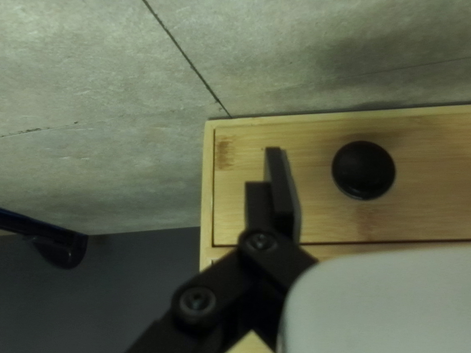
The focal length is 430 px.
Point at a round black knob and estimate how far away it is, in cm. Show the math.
Location: (364, 165)
Endpoints: (332, 175), (394, 165)
Apparent size = sqrt((394 - 332)^2 + (175 - 165)^2) = 63 px
Real size ≈ 3.0 cm
Depth = focal length * real size / apparent size = 430 * 3.0 / 63 = 20.5 cm
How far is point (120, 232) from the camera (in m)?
0.616
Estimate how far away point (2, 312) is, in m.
0.634
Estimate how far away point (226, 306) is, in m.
0.095
